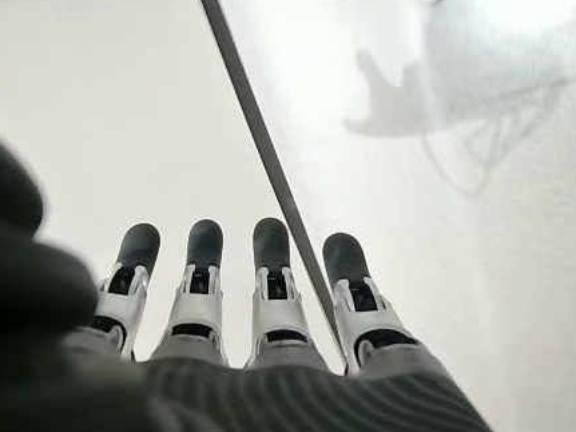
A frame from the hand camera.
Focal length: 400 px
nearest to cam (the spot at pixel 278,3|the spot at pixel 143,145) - The spot at pixel 143,145
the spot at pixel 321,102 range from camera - 59 cm
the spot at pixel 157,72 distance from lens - 41 cm
